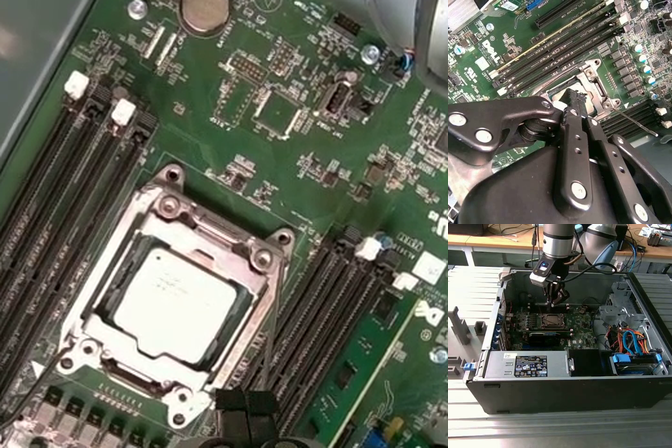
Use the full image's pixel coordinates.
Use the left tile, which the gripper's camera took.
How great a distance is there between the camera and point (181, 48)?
211mm

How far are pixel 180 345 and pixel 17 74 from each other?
0.126 m

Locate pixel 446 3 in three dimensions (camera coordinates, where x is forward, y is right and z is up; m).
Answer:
(0.233, 0.102, 0.102)

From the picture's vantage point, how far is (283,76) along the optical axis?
8.56 inches

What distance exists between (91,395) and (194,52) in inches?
6.13

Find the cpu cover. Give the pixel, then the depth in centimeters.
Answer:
(259,284), 22.1 centimeters

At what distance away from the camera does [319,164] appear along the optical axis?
0.224 m

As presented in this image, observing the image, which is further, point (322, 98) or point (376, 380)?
point (376, 380)

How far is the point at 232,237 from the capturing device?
8.58 inches

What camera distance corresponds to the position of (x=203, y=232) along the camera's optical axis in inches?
8.51

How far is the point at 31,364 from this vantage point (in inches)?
8.70

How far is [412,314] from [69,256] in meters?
0.157

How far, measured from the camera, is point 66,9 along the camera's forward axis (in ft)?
0.617

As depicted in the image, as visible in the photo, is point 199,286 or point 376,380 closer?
point 199,286

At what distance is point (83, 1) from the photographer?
19.9 cm

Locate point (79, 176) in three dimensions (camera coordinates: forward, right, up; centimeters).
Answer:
(21.1, -6.0, 2.0)
